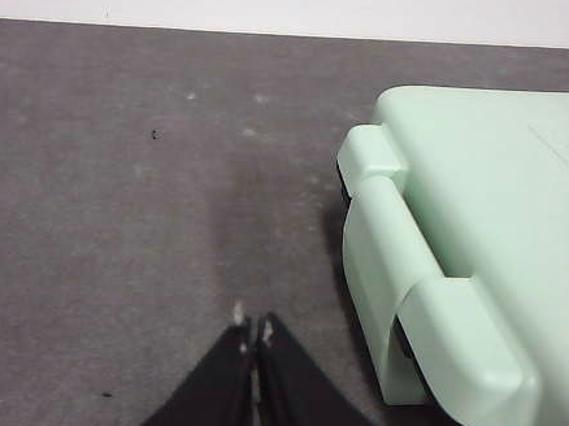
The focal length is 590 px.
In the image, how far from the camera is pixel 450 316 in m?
0.198

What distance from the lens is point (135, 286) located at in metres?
0.306

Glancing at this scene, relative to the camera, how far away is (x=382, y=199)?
0.268 m

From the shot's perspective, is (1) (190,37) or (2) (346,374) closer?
(2) (346,374)

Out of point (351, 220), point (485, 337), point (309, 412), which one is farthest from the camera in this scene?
point (351, 220)

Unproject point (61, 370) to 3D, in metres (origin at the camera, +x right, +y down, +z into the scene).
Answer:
(-0.097, 0.069, 0.256)

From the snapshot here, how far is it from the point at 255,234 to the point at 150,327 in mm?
96

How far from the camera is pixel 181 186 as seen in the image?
39.0cm

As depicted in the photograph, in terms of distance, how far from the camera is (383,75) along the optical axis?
61.0 centimetres

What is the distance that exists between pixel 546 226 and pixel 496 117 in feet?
0.339

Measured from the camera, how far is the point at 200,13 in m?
0.664

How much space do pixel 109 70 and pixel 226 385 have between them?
0.497 metres

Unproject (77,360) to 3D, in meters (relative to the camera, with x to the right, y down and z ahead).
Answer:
(-0.092, 0.066, 0.262)

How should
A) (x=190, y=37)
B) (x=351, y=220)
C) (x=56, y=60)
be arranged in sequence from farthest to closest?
(x=190, y=37)
(x=56, y=60)
(x=351, y=220)

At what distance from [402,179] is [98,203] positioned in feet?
0.625

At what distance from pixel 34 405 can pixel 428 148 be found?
0.677 feet

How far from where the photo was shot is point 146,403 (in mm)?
249

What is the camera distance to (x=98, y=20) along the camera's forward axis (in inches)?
25.54

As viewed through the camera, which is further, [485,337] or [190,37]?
[190,37]

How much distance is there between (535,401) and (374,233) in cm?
9.8

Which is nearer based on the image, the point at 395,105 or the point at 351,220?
the point at 351,220

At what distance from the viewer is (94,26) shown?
645 millimetres

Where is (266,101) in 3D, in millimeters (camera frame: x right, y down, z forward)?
(-16, -99, 523)
